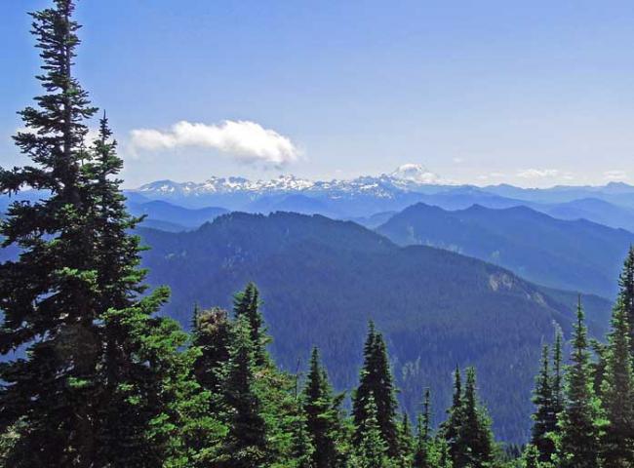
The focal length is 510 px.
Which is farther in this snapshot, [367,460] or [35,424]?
[367,460]

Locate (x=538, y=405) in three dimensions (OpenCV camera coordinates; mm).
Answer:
(15330, 11826, 34906)

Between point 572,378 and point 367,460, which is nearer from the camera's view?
point 572,378

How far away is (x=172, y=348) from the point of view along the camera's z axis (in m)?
15.1

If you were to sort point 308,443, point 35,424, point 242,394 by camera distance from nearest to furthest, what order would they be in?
point 35,424 → point 242,394 → point 308,443

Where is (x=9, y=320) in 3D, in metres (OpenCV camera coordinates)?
(-8.62, 2.42, 14.16)

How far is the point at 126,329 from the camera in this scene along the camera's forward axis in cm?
1489

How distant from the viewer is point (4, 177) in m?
14.9

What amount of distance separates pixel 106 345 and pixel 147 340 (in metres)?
1.42

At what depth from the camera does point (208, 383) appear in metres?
31.0

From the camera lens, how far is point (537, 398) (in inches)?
1337

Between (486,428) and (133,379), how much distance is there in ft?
92.9

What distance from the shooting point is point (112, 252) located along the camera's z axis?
605 inches

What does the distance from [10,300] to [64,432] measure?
158 inches

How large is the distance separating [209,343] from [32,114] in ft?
64.2

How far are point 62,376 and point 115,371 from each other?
4.51 feet

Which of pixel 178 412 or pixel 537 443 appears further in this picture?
pixel 537 443

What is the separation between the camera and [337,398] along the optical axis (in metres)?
36.3

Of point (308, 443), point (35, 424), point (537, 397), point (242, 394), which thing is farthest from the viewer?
point (537, 397)

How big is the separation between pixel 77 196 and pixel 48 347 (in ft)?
15.1

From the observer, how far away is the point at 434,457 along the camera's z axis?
4003 centimetres

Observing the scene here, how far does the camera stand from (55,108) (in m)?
15.5

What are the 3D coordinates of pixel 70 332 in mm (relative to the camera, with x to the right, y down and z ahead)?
(-6889, 2769, 14133)
